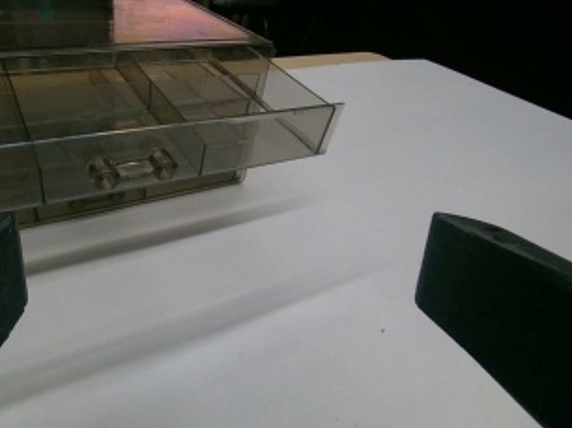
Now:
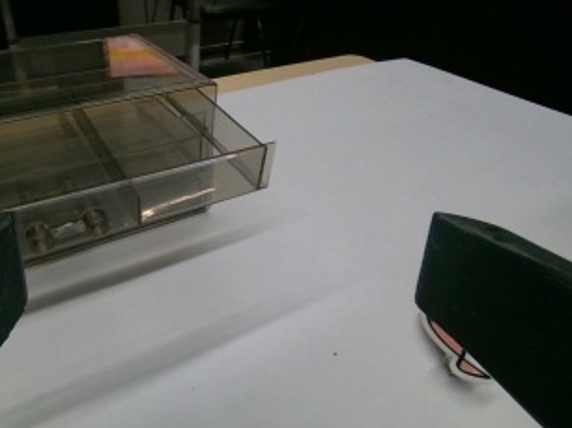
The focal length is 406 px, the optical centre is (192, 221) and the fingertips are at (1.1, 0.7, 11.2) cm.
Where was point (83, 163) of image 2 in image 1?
[130, 111]
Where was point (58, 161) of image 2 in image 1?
[104, 106]
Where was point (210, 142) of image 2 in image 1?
[259, 105]
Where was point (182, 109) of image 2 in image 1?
[226, 71]
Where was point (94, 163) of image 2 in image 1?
[142, 112]
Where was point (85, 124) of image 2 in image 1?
[130, 71]
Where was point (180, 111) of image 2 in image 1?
[224, 73]
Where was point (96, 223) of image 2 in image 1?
[163, 164]
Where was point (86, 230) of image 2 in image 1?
[153, 171]
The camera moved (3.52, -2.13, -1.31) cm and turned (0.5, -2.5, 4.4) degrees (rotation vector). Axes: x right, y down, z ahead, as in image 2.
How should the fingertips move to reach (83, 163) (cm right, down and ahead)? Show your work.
Same point in image 1: (130, 111)
Lens distortion: small
With the camera's turn undone = (130, 111) rotated by (-0.5, 2.5, -4.4) degrees = (140, 120)
Parallax in x = 140 − 83 = 57 px
Pixels from centre = 140 − 192 = -52 px
Depth = (focal length × move right − pixels from centre × move ahead) ÷ parallax = (406 × 3.52 − (-52) × (-1.31)) ÷ 57 = (1429.12 − 68.12) ÷ 57 = 1361 ÷ 57 = 23.9 cm
Right of the camera = (x − centre x) × depth ÷ focal length = (83 − 192) × 23.9 ÷ 406 = -6.4 cm
Down from the camera = (y − centre y) × depth ÷ focal length = (163 − 221) × 23.9 ÷ 406 = -3.4 cm
Offset = (right, down, depth) − fingertips = (-6.4, -3.4, 23.9) − (1.1, 0.7, 11.2) = (-7.5, -4.1, 12.7) cm
If I closed now, would that point be between the fingertips? no
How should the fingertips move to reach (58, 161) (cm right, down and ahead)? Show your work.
Same point in image 1: (104, 106)
Lens distortion: small
With the camera's turn undone = (104, 106) rotated by (-0.5, 2.5, -4.4) degrees = (114, 117)
Parallax in x = 114 − 58 = 56 px
Pixels from centre = 114 − 192 = -78 px
Depth = (focal length × move right − pixels from centre × move ahead) ÷ parallax = (406 × 3.52 − (-78) × (-1.31)) ÷ 56 = (1429.12 − 102.18) ÷ 56 = 1326.94 ÷ 56 = 23.7 cm
Right of the camera = (x − centre x) × depth ÷ focal length = (58 − 192) × 23.7 ÷ 406 = -7.8 cm
Down from the camera = (y − centre y) × depth ÷ focal length = (161 − 221) × 23.7 ÷ 406 = -3.5 cm
Offset = (right, down, depth) − fingertips = (-7.8, -3.5, 23.7) − (1.1, 0.7, 11.2) = (-8.9, -4.2, 12.5) cm
If I closed now, would that point be between the fingertips? no
